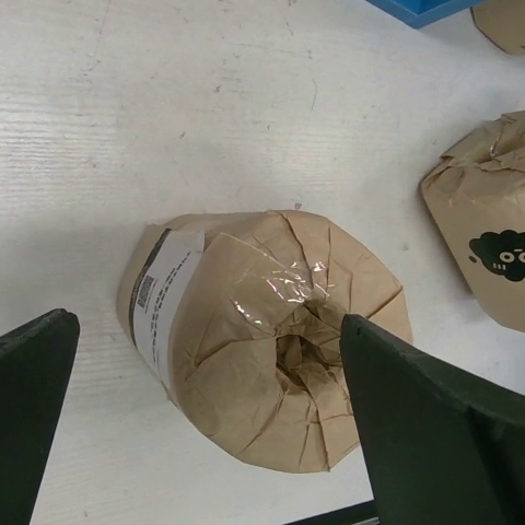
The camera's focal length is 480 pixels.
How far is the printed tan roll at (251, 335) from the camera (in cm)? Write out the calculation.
True size ≈ 9.0 cm
Opposite edges: (202, 432), (314, 215)
Apparent size = √((314 − 202)² + (432 − 215)²) = 244 px
Depth = focal length × true size / apparent size = 480 × 9.0 / 244 = 17.7 cm
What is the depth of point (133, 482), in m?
0.285
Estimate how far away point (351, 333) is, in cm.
13.5
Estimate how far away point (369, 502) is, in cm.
35.8
